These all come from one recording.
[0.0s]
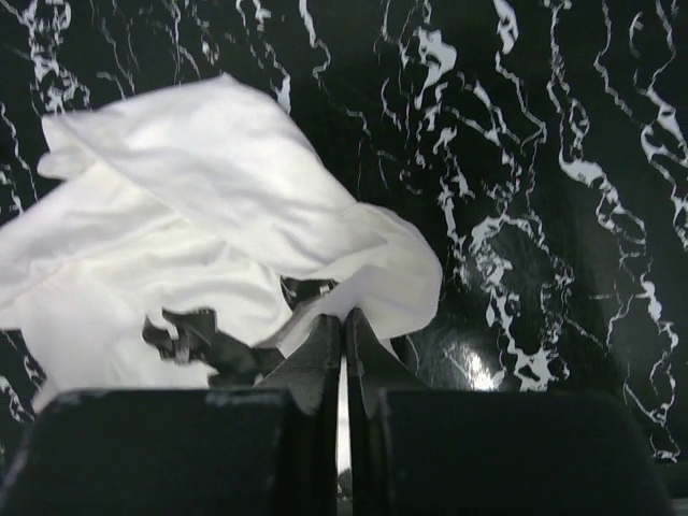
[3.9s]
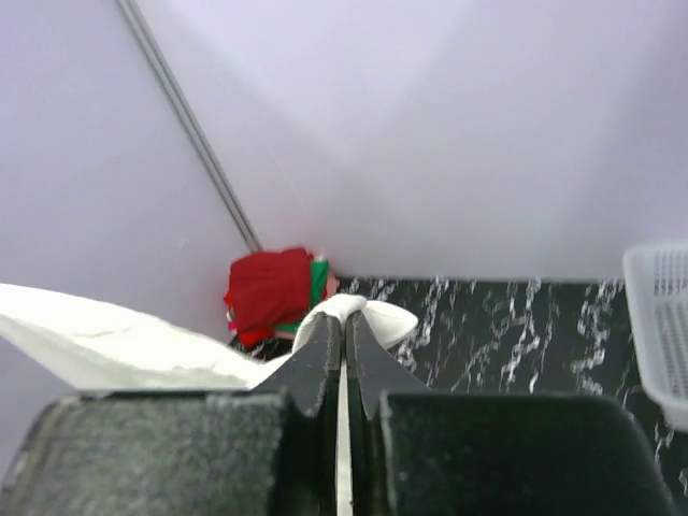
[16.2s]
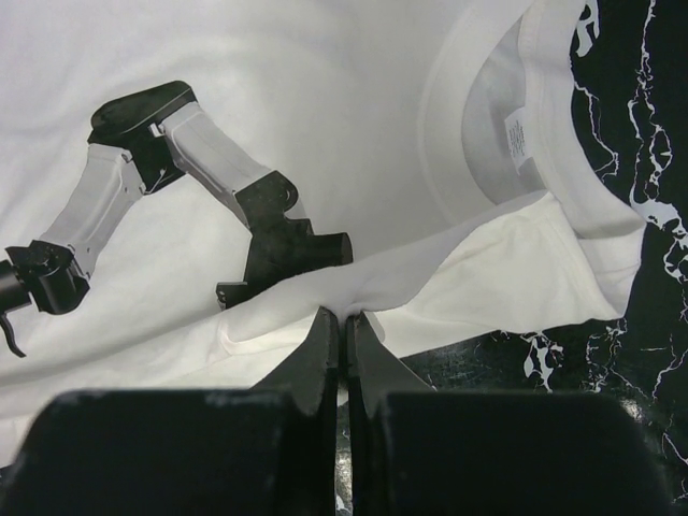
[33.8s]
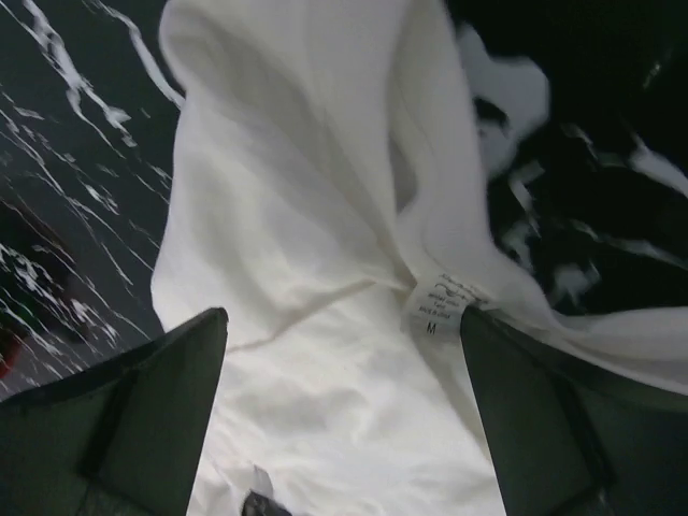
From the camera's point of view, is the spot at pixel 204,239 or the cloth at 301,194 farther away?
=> The spot at pixel 204,239 is further.
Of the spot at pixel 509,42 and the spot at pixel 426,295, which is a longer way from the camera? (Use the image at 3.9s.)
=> I'd go with the spot at pixel 426,295.
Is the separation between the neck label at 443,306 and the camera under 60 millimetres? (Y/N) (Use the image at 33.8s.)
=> N.
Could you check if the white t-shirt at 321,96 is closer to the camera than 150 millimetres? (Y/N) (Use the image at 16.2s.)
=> N.
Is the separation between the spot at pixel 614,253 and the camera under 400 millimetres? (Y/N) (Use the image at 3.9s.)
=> N.
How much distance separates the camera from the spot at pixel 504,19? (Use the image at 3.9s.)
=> It's about 635 millimetres away.
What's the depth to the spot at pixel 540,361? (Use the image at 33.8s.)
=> The camera is 94 millimetres from the spot at pixel 540,361.
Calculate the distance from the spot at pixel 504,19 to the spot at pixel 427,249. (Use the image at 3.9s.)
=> approx 500 millimetres
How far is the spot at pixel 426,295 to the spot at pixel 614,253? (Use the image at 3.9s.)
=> Straight line: 398 millimetres.
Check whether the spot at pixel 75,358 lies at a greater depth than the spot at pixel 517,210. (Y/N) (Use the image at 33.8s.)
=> Y.
